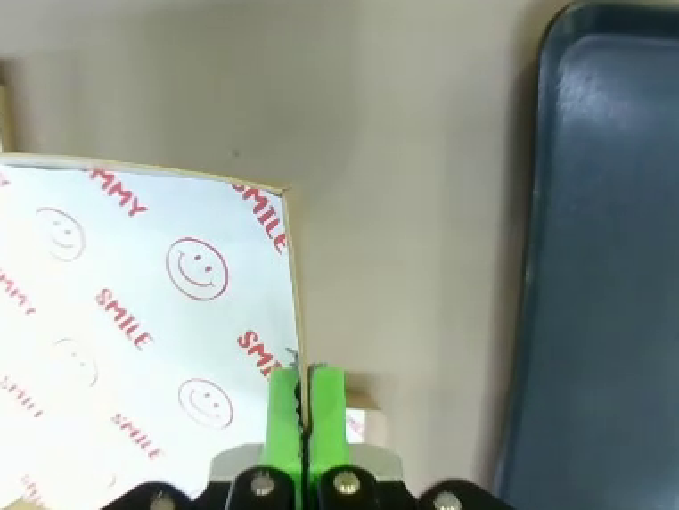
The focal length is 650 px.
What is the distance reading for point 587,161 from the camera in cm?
32.0

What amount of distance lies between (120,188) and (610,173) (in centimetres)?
26.8

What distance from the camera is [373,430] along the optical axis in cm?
39.0

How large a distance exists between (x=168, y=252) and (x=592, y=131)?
9.82 inches

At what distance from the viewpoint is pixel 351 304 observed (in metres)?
0.36

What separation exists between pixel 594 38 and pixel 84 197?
26.0 centimetres

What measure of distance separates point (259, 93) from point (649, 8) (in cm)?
19.7

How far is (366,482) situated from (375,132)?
0.24 metres

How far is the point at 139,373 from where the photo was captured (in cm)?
15.6

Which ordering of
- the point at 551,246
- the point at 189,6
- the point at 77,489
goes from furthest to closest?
the point at 551,246
the point at 189,6
the point at 77,489

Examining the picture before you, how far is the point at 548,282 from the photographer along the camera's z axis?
1.136 ft

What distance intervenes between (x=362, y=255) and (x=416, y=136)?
70 millimetres

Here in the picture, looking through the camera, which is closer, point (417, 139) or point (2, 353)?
point (2, 353)

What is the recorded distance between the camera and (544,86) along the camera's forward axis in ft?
0.95

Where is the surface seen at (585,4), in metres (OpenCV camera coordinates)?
(0.115, -0.114, 0.269)

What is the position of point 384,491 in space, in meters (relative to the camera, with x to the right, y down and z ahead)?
(0.008, 0.039, 0.103)

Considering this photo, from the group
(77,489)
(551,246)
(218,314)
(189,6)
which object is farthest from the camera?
(551,246)

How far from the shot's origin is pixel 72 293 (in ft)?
0.49

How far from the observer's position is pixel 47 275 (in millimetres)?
150

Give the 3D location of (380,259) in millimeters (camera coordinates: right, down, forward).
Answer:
(22, 2, 347)

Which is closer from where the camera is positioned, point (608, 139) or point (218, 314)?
point (218, 314)

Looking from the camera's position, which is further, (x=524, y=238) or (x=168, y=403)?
(x=524, y=238)

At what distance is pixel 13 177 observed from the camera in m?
0.14
